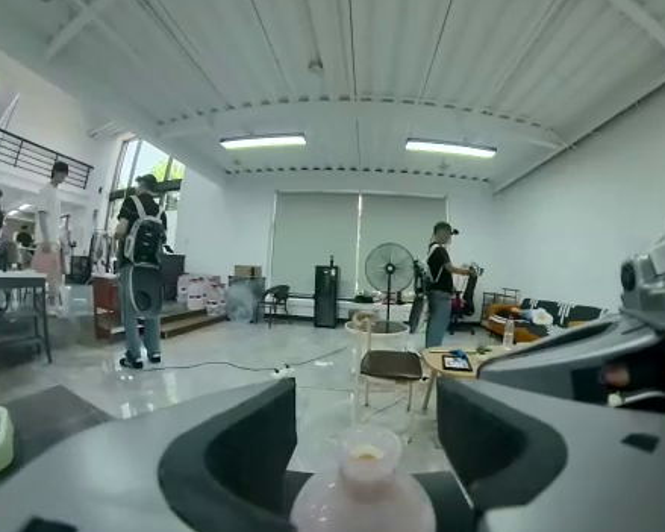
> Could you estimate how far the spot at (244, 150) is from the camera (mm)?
4043
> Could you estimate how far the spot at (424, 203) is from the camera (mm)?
4657
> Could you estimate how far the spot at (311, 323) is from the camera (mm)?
4617
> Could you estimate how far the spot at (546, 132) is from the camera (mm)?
2095
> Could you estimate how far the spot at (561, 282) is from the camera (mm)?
2440
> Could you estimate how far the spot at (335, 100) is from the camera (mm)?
2549
